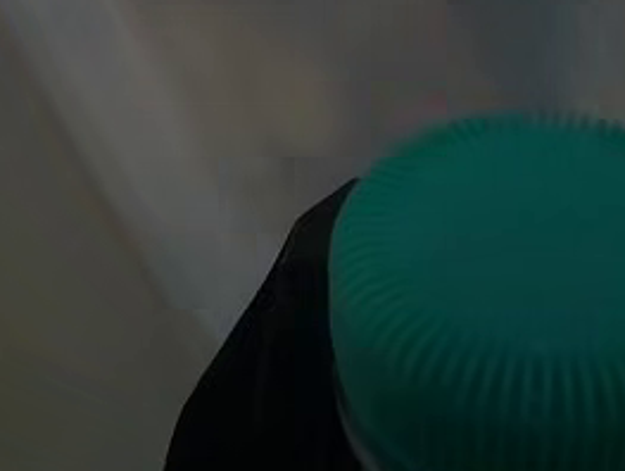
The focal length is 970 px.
Along the camera's viewing axis, the spot at pixel (481, 327) is 0.064 m out.
Relative to the camera, the spot at pixel (552, 293) sits at a depth of 0.065 m.
The spot at pixel (379, 400) lies at roughly 0.066 m from the camera.
The camera's distance to the spot at pixel (412, 407) comes out to 0.065 m.
